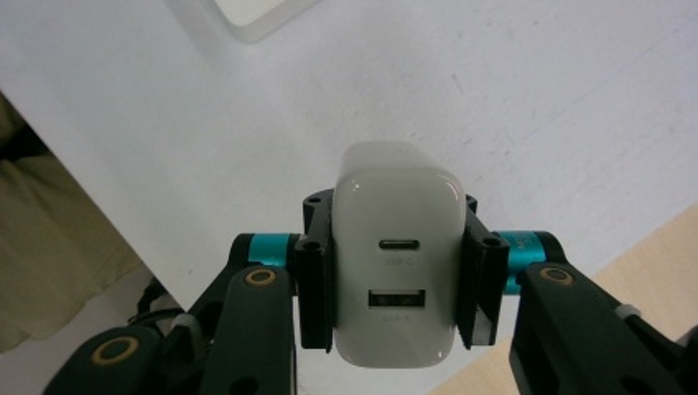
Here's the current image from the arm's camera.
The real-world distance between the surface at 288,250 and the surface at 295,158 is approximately 155 mm.
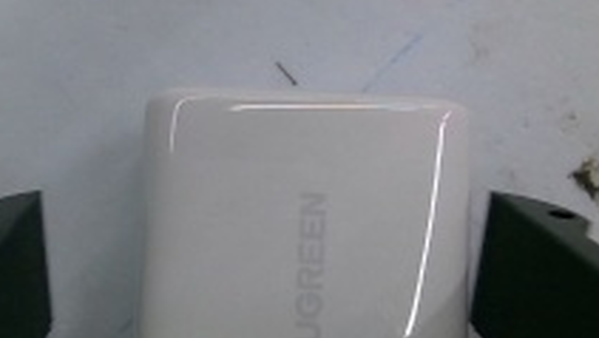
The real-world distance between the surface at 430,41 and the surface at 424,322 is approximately 58 mm.
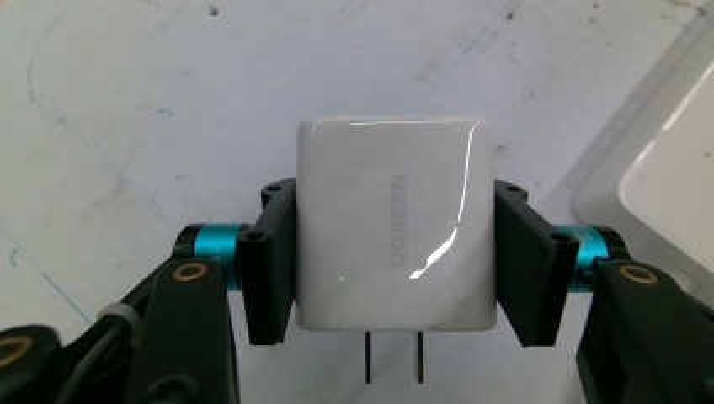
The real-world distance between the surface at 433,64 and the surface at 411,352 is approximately 132 mm.
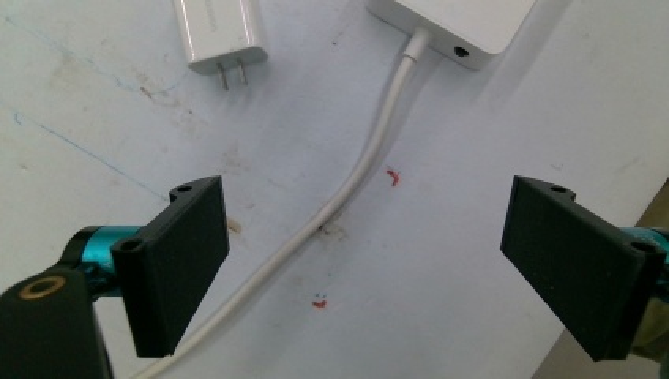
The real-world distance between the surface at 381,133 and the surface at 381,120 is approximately 8 mm.
